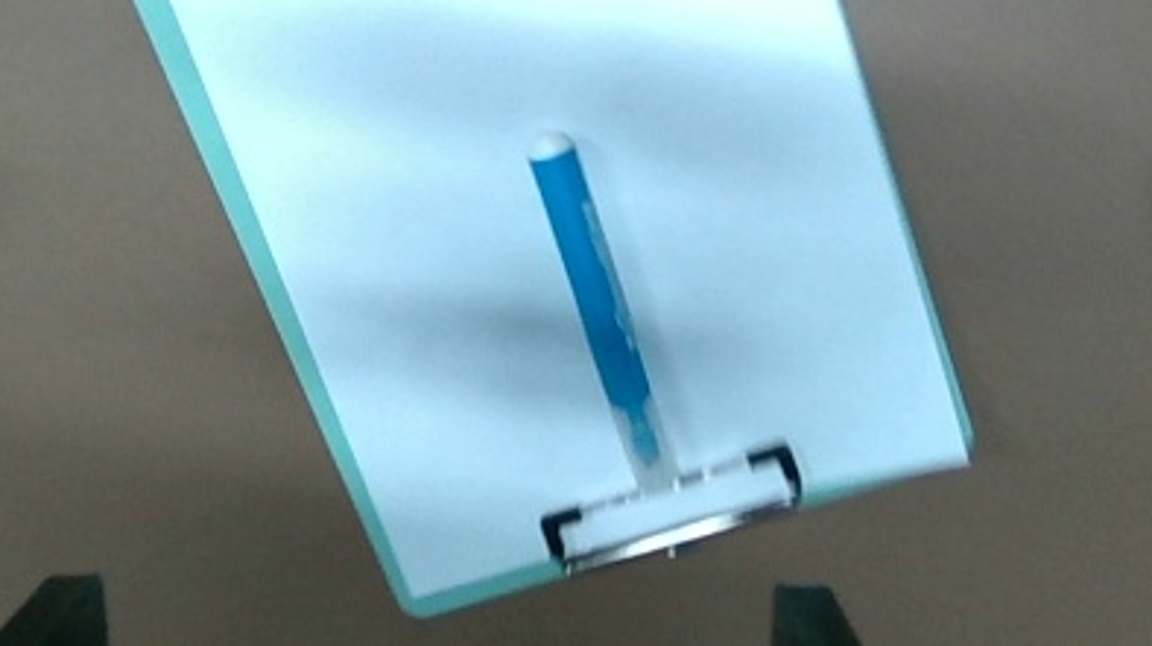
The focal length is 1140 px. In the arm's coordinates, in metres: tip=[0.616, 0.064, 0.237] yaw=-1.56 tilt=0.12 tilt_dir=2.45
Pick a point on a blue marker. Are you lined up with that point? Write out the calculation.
Blue marker: at (554, 159)
Where the gripper would land: (537, 234)
Gap right in the image ≈ 0.006 m
Gap up in the image ≈ 0.028 m
Image right, in the arm's axes = (cos(yaw), sin(yaw)) = (cos(-1.56), sin(-1.56)) = (0.011, -1.000)
Image up, in the arm's axes = (-sin(yaw), cos(yaw)) = (1.000, 0.011)
Move = gap right × image right + gap up × image up = 0.006 × (0.011, -1.000) + 0.028 × (1.000, 0.011) = (0.028, -0.006) m
New position = tip + move = (0.616, 0.064) + (0.028, -0.006) = (0.644, 0.058) m
Distance to move = √(0.028² + (-0.006)²) = 0.029 m
Lined up (within 0.02 m)? 0.029 ≥ 0.02, so no
